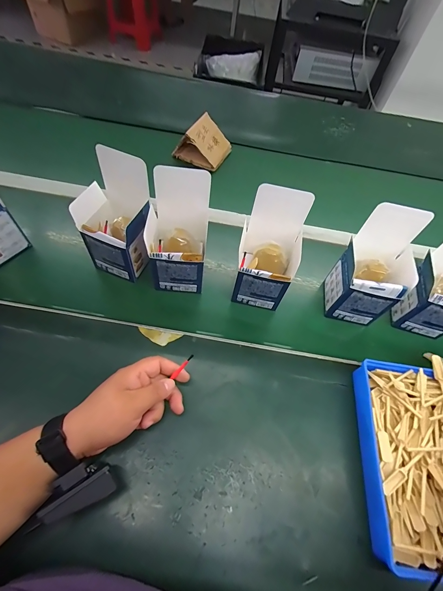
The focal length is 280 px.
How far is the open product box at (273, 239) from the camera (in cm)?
44.0
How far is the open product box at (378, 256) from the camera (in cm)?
44.0
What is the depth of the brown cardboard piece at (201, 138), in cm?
67.4
